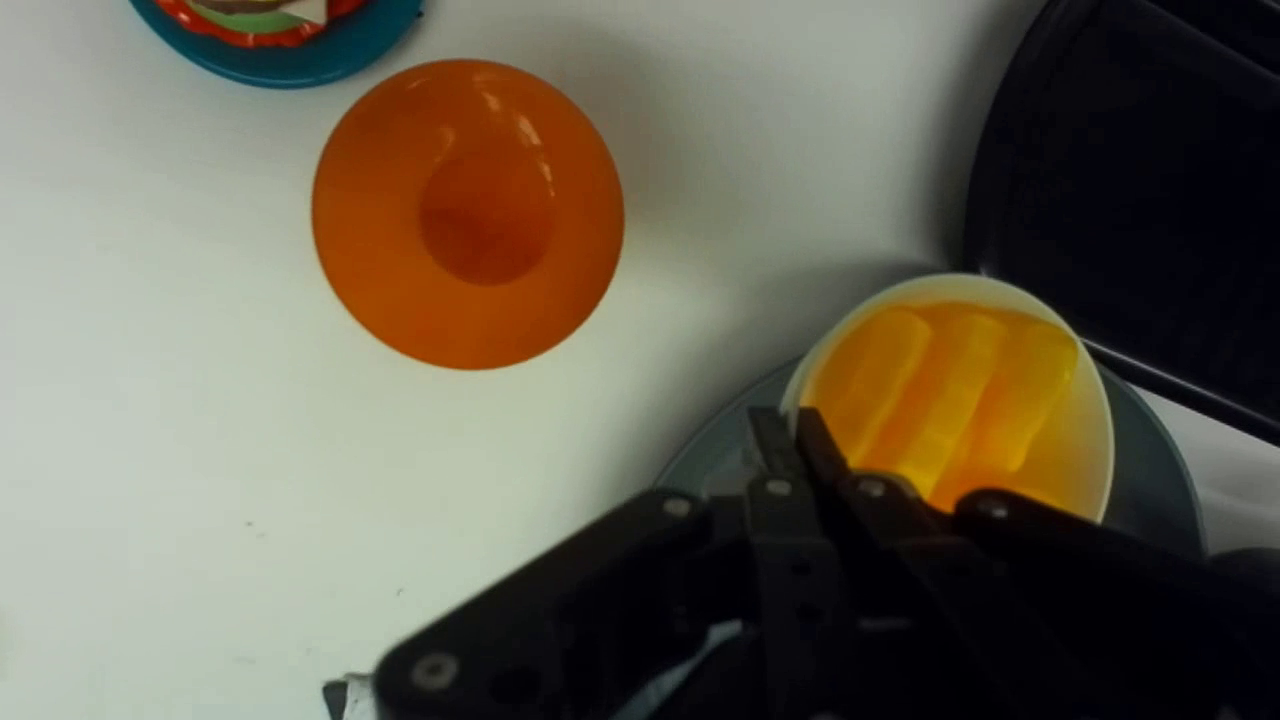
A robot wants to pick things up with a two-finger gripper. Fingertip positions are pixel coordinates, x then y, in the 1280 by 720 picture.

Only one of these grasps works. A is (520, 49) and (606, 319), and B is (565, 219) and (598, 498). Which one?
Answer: A

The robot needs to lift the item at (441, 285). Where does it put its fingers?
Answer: [[487, 51], [557, 351]]

